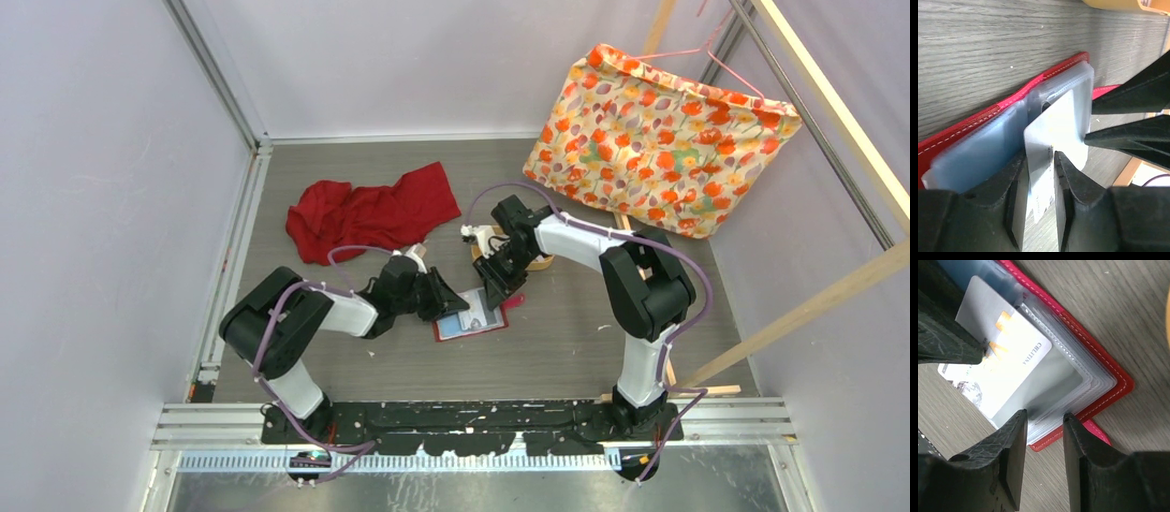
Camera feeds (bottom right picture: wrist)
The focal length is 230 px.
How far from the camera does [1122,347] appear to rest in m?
0.120

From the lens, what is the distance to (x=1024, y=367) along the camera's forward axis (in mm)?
131

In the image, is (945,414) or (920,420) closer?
(945,414)

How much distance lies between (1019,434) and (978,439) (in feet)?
0.436

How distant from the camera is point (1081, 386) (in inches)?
4.81

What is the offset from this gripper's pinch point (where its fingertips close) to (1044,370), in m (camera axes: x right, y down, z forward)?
(0.000, -0.028, -0.022)

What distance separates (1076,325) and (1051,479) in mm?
145

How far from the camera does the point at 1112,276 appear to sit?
0.347 ft

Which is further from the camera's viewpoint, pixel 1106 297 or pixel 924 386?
pixel 924 386

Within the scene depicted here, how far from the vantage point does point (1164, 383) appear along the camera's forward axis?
11.8 cm

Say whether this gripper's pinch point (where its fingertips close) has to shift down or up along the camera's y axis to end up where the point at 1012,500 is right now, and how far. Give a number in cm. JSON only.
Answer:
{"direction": "down", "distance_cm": 2.5}

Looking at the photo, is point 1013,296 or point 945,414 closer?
point 1013,296

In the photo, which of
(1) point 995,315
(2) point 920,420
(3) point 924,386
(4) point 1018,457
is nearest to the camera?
(4) point 1018,457

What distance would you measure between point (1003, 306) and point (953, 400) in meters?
0.126

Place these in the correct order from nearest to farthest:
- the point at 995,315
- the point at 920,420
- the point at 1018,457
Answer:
the point at 1018,457, the point at 995,315, the point at 920,420

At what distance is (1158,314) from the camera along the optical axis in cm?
10.4

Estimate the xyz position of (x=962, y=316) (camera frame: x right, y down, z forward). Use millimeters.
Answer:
(-48, -41, 136)

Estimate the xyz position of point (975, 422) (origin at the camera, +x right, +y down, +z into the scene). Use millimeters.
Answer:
(-65, 35, 217)

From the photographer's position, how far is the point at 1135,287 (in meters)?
0.104

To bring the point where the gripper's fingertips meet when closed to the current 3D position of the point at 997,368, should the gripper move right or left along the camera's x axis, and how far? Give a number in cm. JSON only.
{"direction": "left", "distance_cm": 2.9}

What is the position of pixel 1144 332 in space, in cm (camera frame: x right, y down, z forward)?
(5.0, -2.7, 11.1)

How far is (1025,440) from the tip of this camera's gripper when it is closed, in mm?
19

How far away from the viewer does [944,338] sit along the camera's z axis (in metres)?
0.115

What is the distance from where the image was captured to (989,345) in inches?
5.35

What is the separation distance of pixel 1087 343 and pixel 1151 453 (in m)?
0.096

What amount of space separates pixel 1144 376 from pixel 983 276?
0.104m

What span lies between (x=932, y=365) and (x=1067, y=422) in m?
0.144
